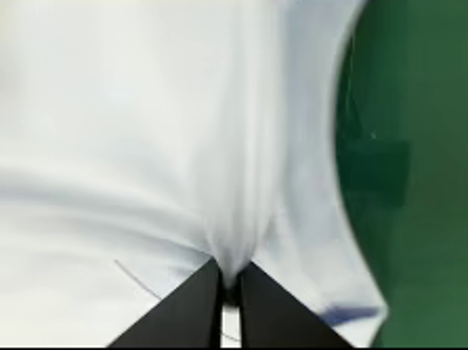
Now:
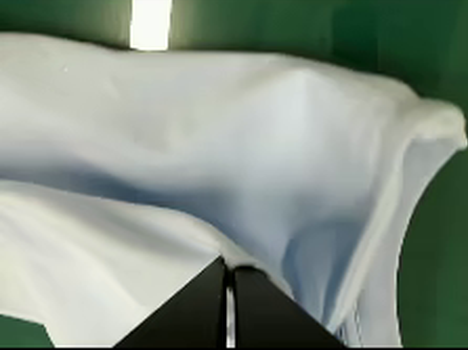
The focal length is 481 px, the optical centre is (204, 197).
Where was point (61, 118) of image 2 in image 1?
out of view
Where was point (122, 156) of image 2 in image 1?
out of view
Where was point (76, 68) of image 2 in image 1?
out of view
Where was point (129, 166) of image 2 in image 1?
out of view
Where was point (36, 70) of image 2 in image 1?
out of view
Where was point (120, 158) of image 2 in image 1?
out of view
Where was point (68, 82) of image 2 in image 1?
out of view
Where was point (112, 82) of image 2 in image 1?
out of view
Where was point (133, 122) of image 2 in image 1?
out of view
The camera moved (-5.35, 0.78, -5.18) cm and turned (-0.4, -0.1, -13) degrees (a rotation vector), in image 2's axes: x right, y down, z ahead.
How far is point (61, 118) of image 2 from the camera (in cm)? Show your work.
In image 1: out of view, so can't triangulate
Estimated depth ≈ 26.1 cm
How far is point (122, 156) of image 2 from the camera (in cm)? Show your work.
In image 1: out of view, so can't triangulate
Estimated depth ≈ 26.1 cm
